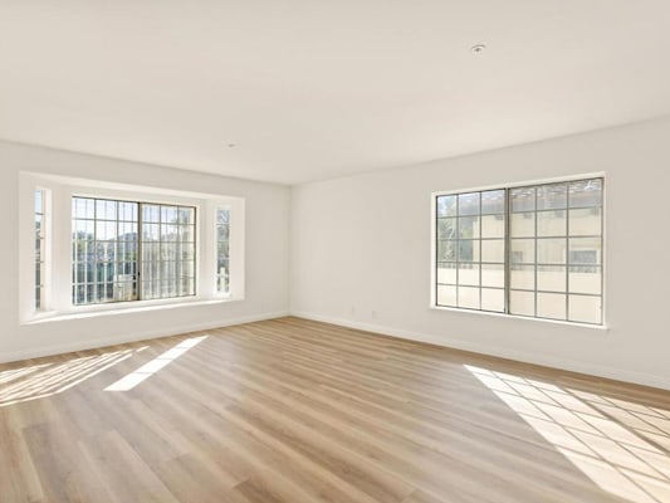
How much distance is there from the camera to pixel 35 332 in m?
4.32

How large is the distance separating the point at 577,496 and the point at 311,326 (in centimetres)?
470

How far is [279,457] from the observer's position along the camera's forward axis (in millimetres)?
2311

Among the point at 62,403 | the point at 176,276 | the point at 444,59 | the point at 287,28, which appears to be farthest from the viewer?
the point at 176,276

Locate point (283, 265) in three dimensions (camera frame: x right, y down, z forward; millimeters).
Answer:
(-1066, 298, 7446)

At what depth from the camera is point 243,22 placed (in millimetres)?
2073

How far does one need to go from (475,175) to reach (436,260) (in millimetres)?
1312

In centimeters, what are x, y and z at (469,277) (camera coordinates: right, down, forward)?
(187, 37, 532)

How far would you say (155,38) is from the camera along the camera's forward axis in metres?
2.19

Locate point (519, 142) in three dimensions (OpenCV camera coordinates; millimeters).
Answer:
(2181, -1290, 4565)

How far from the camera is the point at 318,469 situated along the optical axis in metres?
2.19

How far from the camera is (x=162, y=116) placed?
136 inches

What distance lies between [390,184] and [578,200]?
247 centimetres

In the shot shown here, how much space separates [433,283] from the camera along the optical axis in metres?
5.48

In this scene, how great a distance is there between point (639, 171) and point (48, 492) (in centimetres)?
546

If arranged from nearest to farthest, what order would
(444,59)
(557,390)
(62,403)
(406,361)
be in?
(444,59) < (62,403) < (557,390) < (406,361)

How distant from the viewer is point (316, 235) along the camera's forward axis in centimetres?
705

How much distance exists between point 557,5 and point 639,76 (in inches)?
53.9

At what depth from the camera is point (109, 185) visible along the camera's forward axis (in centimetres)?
520

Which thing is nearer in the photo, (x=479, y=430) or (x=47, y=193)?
(x=479, y=430)

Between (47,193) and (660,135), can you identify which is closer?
(660,135)

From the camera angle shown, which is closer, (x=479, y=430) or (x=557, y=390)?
(x=479, y=430)

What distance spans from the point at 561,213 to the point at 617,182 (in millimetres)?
667
